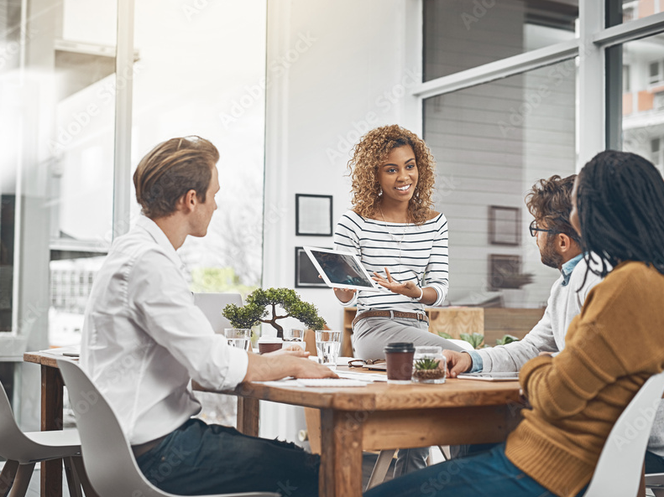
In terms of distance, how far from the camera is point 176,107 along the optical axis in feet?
17.8

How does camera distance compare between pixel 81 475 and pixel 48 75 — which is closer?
pixel 81 475

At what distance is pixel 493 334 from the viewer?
5.38 m

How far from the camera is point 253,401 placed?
9.39 feet

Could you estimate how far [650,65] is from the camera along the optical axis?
439 cm

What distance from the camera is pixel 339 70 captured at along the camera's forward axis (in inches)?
228

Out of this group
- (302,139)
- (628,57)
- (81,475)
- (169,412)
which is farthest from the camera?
(302,139)

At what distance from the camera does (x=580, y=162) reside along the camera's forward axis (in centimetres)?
469

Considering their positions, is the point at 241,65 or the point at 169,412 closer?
the point at 169,412

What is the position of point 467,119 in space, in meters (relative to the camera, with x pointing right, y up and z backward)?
(0.93, 0.89, -5.73)

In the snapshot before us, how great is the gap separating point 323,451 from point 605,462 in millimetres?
554

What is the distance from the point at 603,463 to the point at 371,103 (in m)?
4.56

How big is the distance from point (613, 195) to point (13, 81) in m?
4.22

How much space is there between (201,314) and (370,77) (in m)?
4.27

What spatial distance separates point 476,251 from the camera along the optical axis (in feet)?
18.3

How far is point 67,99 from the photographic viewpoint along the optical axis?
512 cm

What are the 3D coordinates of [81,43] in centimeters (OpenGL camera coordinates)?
(-156, 128, -517)

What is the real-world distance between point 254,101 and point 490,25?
5.46ft

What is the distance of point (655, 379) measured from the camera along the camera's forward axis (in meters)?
1.59

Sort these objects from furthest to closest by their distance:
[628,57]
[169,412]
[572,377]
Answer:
1. [628,57]
2. [169,412]
3. [572,377]

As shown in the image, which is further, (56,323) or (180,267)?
(56,323)

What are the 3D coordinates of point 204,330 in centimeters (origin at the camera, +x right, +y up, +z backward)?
(-29, -19, -187)

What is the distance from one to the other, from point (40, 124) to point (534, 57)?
3033mm
